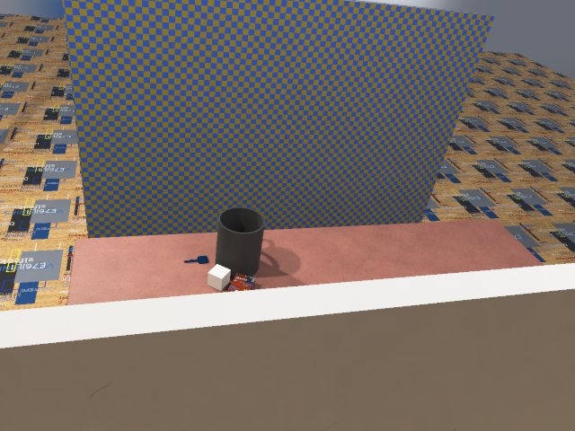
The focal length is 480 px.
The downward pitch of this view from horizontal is 33 deg.
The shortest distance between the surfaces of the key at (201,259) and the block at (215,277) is 4.3 cm.
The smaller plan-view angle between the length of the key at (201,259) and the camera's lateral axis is 19 deg.
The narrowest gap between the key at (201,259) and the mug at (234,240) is 1.4 cm.
